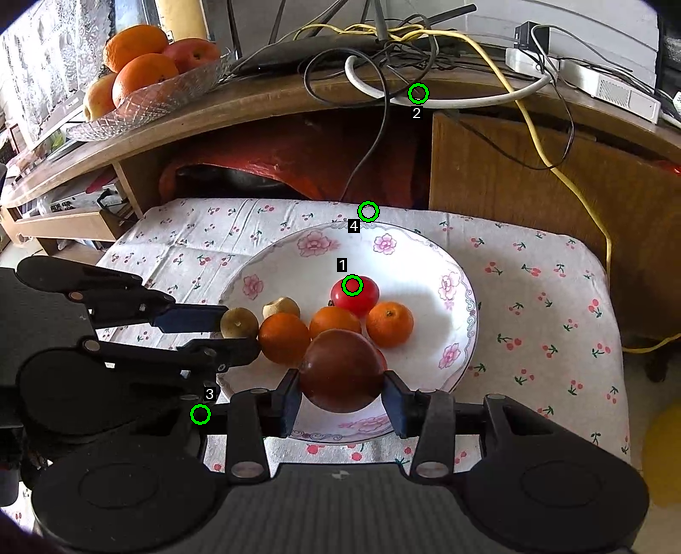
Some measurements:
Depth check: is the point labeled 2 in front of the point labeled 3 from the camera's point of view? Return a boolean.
False
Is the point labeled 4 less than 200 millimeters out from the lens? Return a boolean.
False
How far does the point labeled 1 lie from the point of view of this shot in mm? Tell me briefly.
Roughly 219 millimeters.
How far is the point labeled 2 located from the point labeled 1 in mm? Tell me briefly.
Looks like 163 millimeters.
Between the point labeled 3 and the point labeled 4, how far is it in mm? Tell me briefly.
I get 260 millimeters.
